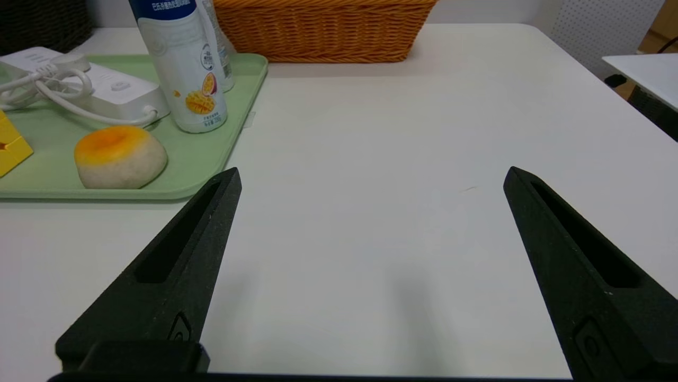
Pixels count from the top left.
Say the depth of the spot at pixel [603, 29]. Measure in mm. About 1299 millimeters
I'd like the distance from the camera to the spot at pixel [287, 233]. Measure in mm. About 236 millimeters
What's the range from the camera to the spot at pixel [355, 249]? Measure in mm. About 225 millimeters
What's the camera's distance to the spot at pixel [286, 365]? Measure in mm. About 171 millimeters
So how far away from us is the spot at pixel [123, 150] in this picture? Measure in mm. About 257 millimeters
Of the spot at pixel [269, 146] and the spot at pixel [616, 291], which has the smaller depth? The spot at pixel [616, 291]
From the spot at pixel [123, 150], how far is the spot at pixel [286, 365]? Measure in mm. About 200 millimeters
